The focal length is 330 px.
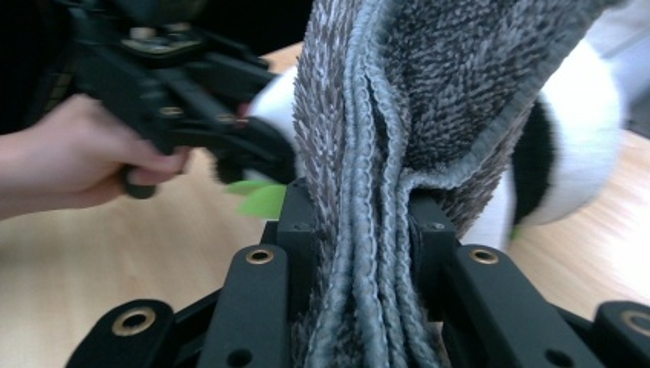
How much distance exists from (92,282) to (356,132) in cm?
28.2

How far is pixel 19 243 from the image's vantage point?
29.7 cm

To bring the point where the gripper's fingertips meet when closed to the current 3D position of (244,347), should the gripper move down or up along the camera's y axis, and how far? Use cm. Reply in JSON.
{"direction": "down", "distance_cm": 1.7}

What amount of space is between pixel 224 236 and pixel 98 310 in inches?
4.12

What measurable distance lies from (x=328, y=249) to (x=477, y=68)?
0.055 meters

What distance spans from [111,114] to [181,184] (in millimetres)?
184

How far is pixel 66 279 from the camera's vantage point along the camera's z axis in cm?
26.8

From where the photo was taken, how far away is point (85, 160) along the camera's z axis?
7.22 inches

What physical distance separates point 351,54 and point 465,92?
2.9cm

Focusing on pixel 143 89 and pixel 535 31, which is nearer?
pixel 535 31

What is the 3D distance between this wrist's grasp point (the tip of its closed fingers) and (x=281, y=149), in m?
0.050

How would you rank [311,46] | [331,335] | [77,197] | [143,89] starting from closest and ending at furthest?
[331,335], [311,46], [143,89], [77,197]

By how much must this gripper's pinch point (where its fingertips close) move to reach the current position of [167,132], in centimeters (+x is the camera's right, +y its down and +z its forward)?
(-7.5, -2.8, 2.9)

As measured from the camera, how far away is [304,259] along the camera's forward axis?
7.7cm

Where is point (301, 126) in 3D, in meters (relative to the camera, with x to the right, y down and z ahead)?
(-0.006, -0.015, 0.090)

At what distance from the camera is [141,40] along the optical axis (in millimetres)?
158

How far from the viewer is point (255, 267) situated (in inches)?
2.64

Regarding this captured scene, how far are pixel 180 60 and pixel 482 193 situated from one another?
0.502 feet

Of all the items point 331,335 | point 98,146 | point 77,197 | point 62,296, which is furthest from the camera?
point 62,296

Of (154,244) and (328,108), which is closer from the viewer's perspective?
(328,108)

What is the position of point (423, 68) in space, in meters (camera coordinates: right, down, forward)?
(0.025, -0.029, 0.085)

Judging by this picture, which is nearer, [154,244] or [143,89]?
[143,89]

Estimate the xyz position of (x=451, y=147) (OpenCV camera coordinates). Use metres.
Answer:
(0.033, -0.009, 0.087)

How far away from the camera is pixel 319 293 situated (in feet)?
0.257

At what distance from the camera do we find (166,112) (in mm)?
142

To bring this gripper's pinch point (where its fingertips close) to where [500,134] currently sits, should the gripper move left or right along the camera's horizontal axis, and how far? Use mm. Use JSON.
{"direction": "right", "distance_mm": 34}

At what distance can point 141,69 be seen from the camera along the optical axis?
0.498 ft
